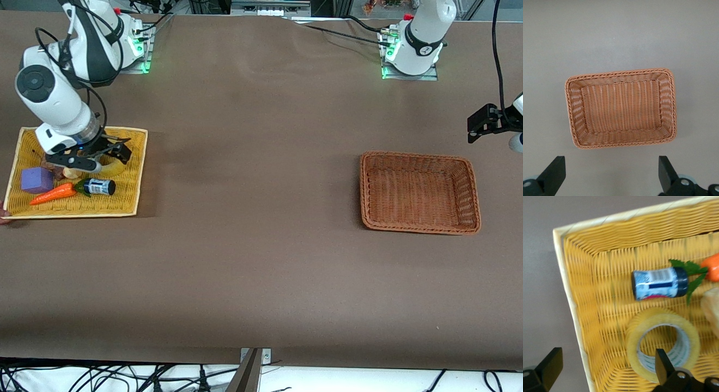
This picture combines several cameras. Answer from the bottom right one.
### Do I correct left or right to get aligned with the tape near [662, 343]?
right

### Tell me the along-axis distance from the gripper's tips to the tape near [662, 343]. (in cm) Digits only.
11.2

